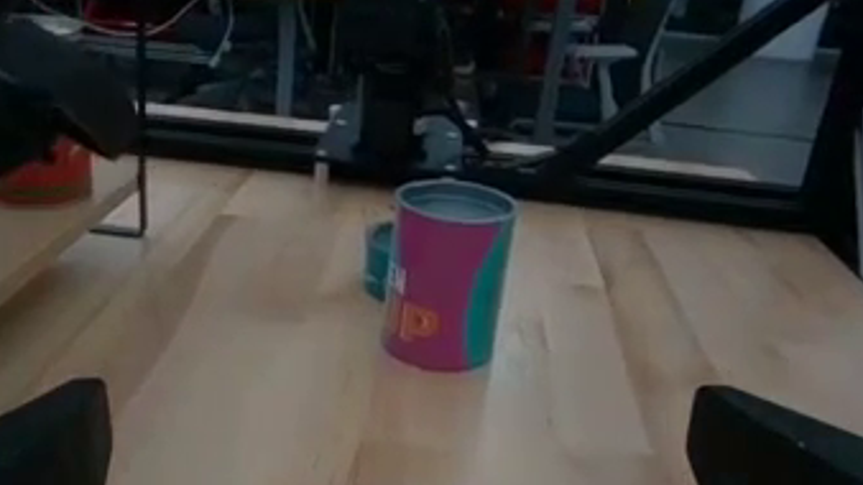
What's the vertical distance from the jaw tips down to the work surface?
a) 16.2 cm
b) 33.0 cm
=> a
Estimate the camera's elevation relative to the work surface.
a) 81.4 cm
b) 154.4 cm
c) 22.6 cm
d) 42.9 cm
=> c
